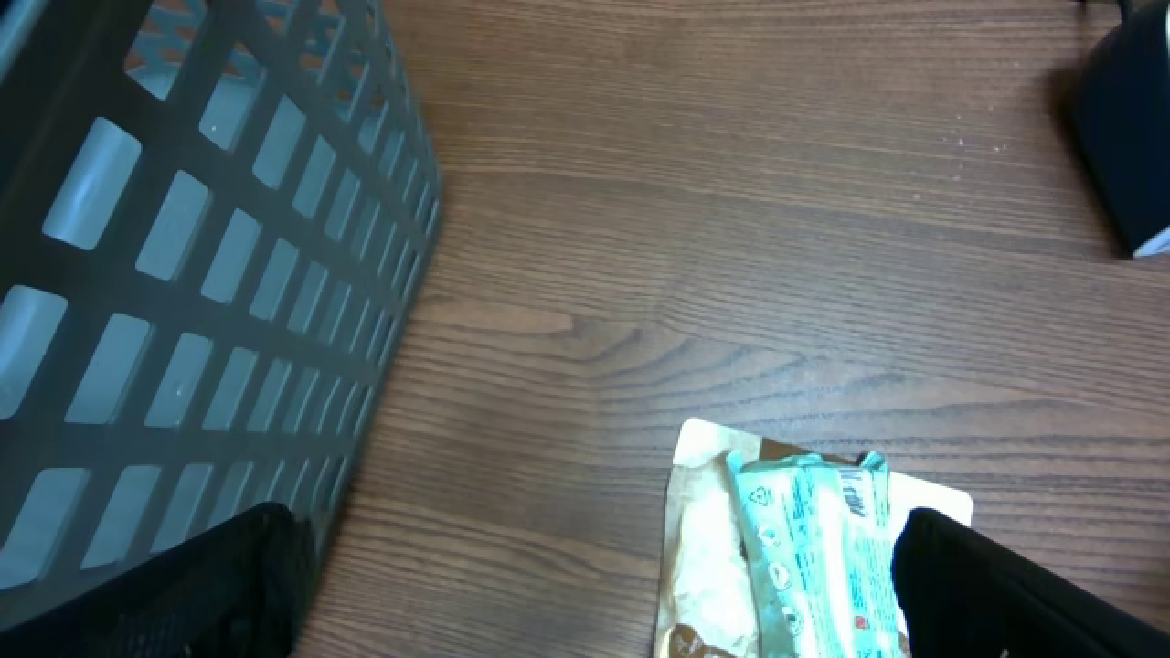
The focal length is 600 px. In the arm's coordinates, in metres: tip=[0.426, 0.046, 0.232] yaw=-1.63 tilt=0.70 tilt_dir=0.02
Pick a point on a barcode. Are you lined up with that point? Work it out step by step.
Barcode: at (854, 487)
Where the gripper would land, going straight down: (612, 497)
Offset right in the image ≈ 0.120 m
Offset up in the image ≈ 0.007 m
Image right, in the arm's axes = (cos(yaw), sin(yaw)) = (cos(-1.63), sin(-1.63)) = (-0.059, -0.998)
Image up, in the arm's axes = (-sin(yaw), cos(yaw)) = (0.998, -0.059)
Move = offset right * image right + offset up * image up = 0.120 * (-0.059, -0.998) + 0.007 * (0.998, -0.059) = (0.000, -0.120) m
Target = tip + move = (0.426, 0.046) + (0.000, -0.120) = (0.426, -0.074) m
Distance to move = sqrt(0.000^2 + (-0.120)^2) = 0.120 m
Lined up (within 0.02 m)? 0.120 >= 0.02, so no
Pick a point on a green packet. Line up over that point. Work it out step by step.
Green packet: at (814, 503)
Where the gripper would land, going straight down: (612, 497)
Offset right in the image ≈ 0.098 m
Offset up in the image ≈ -0.001 m
Image right, in the arm's axes = (cos(yaw), sin(yaw)) = (cos(-1.63), sin(-1.63)) = (-0.059, -0.998)
Image up, in the arm's axes = (-sin(yaw), cos(yaw)) = (0.998, -0.059)
Move = offset right * image right + offset up * image up = 0.098 * (-0.059, -0.998) + (-0.001) * (0.998, -0.059) = (-0.007, -0.098) m
Target = tip + move = (0.426, 0.046) + (-0.007, -0.098) = (0.419, -0.052) m
Distance to move = sqrt((-0.007)^2 + (-0.098)^2) = 0.098 m
Already lined up (within 0.02 m)? 0.098 >= 0.02, so no
